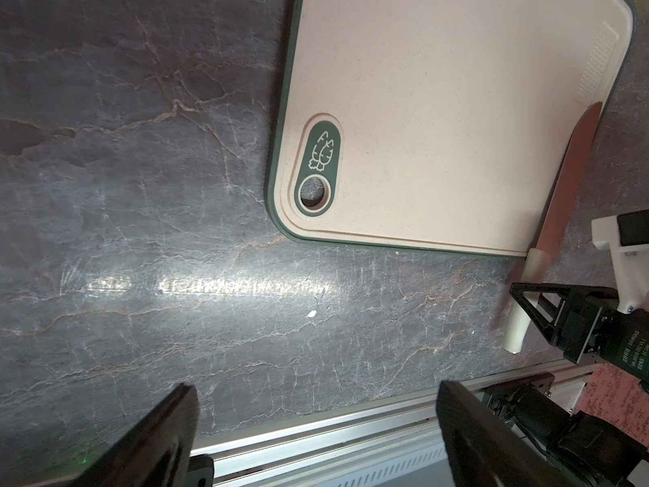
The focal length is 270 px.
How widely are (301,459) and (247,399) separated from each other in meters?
0.114

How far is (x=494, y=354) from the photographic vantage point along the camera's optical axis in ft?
1.373

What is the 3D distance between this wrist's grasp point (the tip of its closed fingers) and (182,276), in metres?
0.140

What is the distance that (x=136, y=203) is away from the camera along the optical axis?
0.166m

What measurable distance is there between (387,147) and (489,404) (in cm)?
42.9

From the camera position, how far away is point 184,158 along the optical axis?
171 millimetres

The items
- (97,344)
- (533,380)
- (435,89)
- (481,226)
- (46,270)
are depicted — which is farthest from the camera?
(533,380)

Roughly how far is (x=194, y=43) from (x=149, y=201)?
3.62 inches

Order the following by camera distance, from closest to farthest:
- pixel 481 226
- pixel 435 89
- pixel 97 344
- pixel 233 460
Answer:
1. pixel 97 344
2. pixel 435 89
3. pixel 233 460
4. pixel 481 226

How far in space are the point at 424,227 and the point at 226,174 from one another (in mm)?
186

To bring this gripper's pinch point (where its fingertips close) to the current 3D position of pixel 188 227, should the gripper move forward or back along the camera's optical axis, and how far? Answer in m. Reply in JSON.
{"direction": "forward", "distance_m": 0.088}

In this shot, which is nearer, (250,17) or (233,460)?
(250,17)

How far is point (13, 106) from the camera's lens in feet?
0.432

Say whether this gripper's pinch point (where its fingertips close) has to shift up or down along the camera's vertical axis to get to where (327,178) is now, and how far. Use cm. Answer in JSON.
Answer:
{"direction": "up", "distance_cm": 9.6}

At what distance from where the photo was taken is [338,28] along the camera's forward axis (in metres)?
0.180

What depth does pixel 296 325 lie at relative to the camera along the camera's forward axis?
0.806ft

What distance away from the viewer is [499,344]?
16.37 inches

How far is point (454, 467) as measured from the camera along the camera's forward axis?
8.6 centimetres

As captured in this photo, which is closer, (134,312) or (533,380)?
(134,312)

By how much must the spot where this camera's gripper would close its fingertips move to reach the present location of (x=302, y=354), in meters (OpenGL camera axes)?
(-0.019, -0.049, -0.163)

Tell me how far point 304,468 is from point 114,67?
0.374 metres

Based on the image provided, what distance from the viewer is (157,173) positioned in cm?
16.7

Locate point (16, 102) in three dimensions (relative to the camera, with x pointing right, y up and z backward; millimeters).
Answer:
(-155, 66, -132)

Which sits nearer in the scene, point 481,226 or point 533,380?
point 481,226

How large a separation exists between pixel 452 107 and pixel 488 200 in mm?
110

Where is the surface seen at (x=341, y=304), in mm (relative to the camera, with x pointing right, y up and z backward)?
(16, -54, -262)

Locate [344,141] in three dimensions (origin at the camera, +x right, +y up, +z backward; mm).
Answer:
(15, 72, -205)
